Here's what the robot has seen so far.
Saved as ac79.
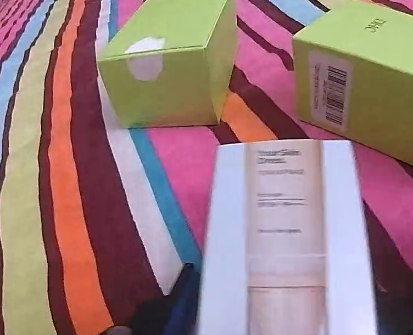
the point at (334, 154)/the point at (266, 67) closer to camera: the point at (334, 154)
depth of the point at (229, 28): 188 mm
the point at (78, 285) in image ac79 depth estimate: 128 mm
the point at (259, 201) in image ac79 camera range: 98 mm
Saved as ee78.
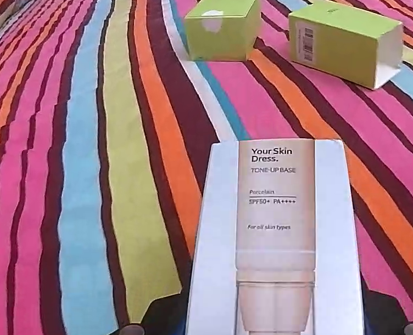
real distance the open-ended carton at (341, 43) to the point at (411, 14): 247 mm
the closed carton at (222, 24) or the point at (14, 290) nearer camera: the point at (14, 290)
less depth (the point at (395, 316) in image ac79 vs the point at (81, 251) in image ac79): the point at (395, 316) in image ac79
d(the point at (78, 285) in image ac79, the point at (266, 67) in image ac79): 159 mm
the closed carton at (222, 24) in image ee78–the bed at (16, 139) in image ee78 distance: 215 mm
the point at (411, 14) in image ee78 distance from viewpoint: 367 mm
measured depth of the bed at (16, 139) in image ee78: 281 mm
